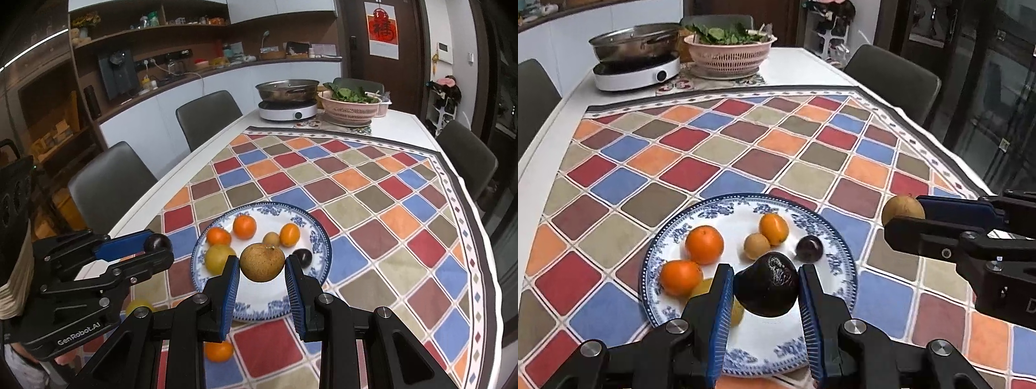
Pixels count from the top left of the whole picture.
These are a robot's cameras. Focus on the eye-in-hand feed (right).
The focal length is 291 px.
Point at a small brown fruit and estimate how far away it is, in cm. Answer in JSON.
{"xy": [756, 246], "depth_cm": 29.3}
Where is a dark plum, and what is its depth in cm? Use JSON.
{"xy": [809, 248], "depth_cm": 29.5}
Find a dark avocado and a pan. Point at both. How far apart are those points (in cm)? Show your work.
Dark avocado: pixel (767, 284), depth ≈ 10.9 cm
Pan: pixel (636, 59), depth ≈ 61.6 cm
Difference across the image ≈ 49.9 cm
Depth difference = 61.6 - 10.9 = 50.7 cm
Straight-line distance = sqrt(difference across the image^2 + depth difference^2) = sqrt(49.9^2 + 50.7^2) = 71.1 cm
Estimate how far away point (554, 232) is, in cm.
30.7
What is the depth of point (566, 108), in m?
0.595
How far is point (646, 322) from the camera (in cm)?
24.1
